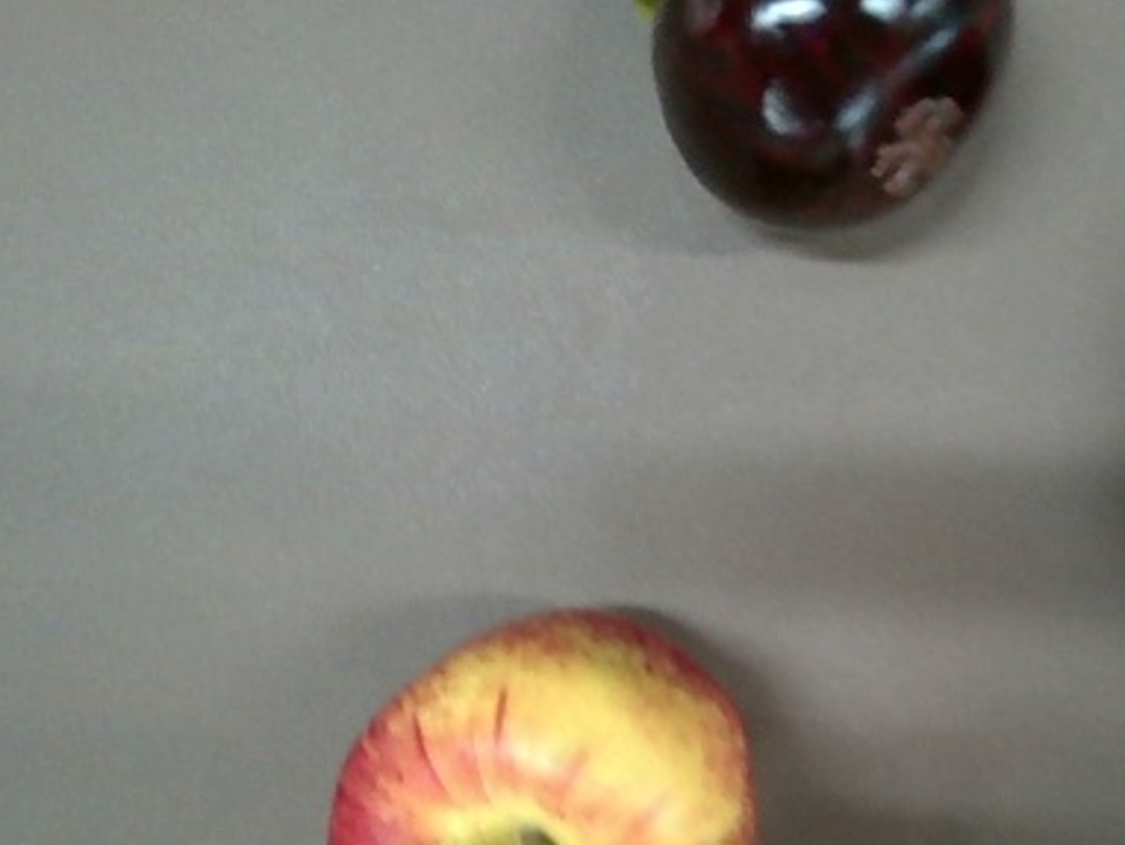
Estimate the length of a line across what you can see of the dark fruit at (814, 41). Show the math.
True size: about 5.8 cm
Endpoints: (652, 41), (1005, 41)
Size in the image = 1005 - 652 = 353 px
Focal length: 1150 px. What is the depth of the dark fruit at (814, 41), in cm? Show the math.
Distance from the camera = focal length * true size / size in the image = 1150 * 5.8 / 353 = 18.9 cm
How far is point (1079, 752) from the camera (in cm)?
23.6
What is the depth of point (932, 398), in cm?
23.1
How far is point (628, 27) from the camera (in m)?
0.228
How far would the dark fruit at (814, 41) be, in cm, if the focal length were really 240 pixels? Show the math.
Distance from the camera = focal length * true size / size in the image = 240 * 5.8 / 353 = 3.9 cm
